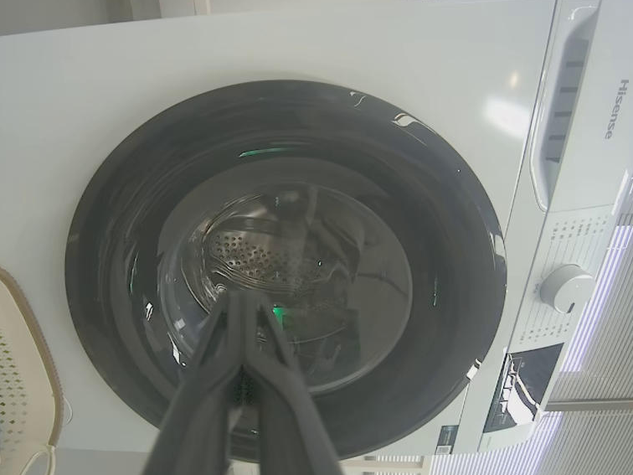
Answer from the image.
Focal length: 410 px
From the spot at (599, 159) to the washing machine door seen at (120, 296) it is 53.0 centimetres.
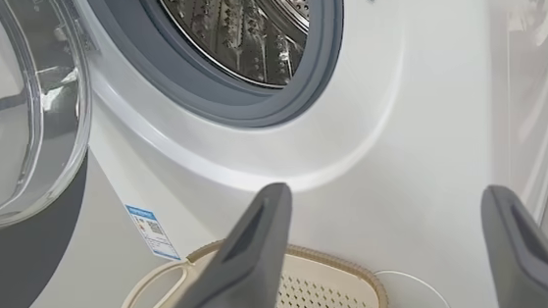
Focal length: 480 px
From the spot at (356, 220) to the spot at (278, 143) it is 12.4 centimetres.
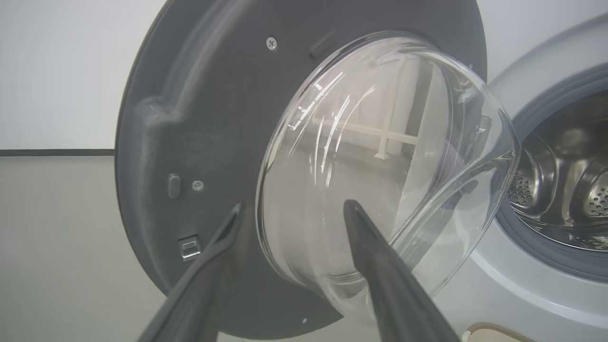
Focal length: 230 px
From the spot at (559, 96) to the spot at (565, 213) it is 20.2 centimetres.
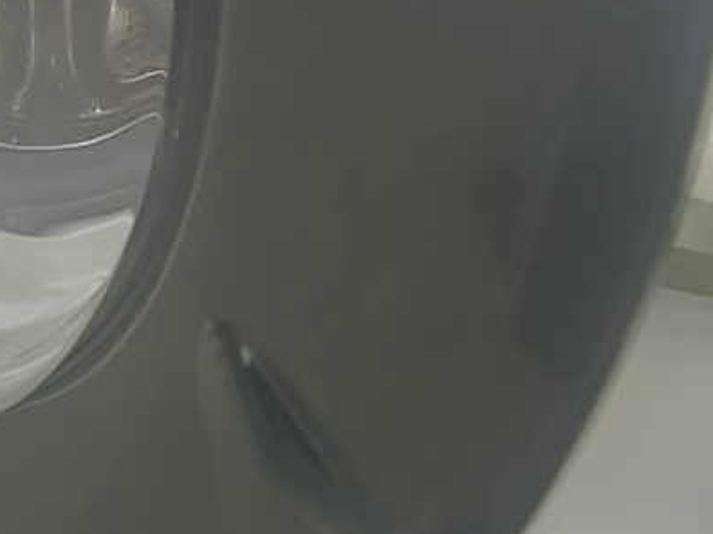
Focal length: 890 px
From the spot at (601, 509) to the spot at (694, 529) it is 10.2 centimetres.
